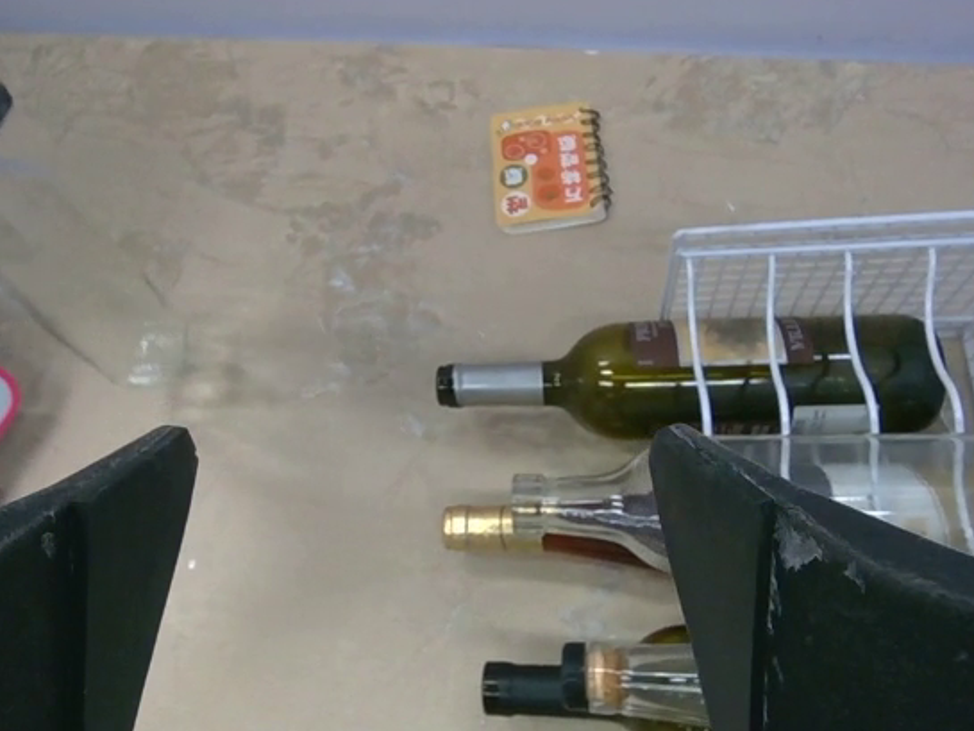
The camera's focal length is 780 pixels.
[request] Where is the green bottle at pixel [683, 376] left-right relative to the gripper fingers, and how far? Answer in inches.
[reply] Probably 6 in right.
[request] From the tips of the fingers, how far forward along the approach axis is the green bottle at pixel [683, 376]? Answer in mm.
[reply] 192 mm forward.
